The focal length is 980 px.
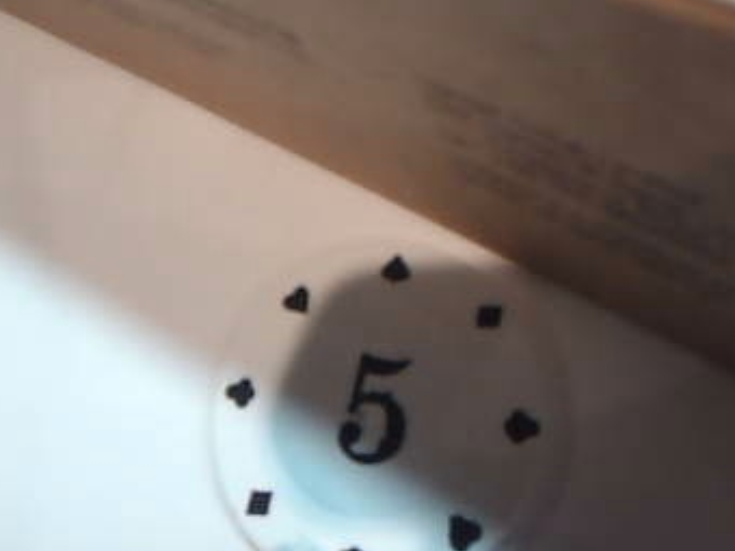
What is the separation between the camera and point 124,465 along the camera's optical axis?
117mm

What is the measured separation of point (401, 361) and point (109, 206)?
0.146 ft

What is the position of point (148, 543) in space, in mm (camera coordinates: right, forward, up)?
(-25, 114, -30)

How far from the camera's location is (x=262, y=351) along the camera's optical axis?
116 mm

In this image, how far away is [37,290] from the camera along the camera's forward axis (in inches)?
4.97

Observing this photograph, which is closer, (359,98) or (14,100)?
(359,98)

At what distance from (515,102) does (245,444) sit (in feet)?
0.20

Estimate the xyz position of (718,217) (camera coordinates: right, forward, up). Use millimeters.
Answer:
(24, 67, 4)

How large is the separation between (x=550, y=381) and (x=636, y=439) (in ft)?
0.03

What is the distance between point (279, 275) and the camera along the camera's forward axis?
118 mm

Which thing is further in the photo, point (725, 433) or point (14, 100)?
point (14, 100)

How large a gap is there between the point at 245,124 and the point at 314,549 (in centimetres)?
5.1

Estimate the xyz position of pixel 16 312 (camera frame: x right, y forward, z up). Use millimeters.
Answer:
(-45, 126, -5)

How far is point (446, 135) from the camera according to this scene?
0.271 feet

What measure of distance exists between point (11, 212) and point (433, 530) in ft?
0.23

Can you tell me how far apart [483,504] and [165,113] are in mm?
64

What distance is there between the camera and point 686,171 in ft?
0.21

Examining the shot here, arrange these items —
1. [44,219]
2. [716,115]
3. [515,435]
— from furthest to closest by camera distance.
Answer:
[44,219], [515,435], [716,115]

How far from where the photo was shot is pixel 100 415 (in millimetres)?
119

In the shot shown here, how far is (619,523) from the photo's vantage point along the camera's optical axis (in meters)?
0.10

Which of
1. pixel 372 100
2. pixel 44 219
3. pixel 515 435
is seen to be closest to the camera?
pixel 372 100

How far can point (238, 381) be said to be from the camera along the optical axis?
0.12m

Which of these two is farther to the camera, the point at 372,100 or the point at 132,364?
the point at 132,364
